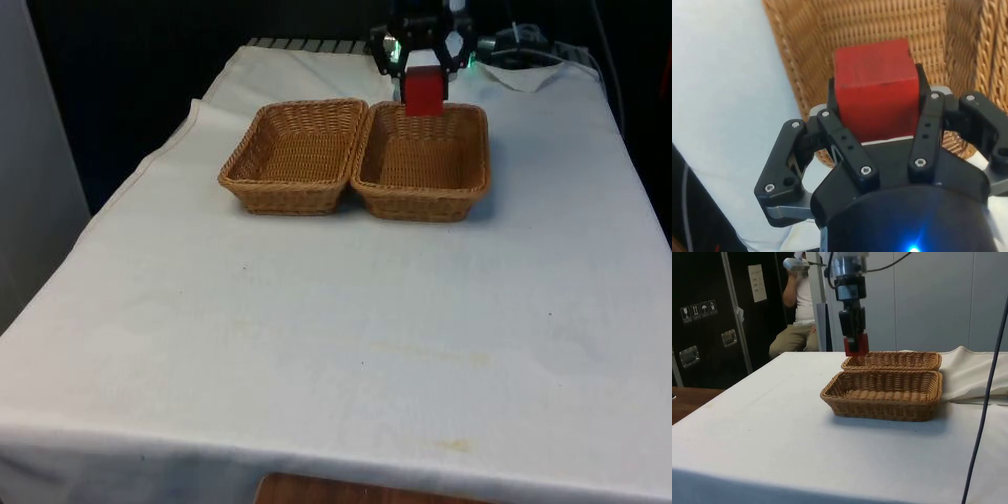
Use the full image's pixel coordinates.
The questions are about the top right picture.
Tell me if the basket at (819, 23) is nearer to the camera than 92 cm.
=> Yes.
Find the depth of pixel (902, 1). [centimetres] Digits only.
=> 37.1
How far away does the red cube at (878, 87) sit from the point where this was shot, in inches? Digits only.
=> 7.2
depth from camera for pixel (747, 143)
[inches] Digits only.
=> 21.7
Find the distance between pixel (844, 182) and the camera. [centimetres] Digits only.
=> 14.2
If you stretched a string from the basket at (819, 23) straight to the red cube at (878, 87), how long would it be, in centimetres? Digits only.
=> 23.0
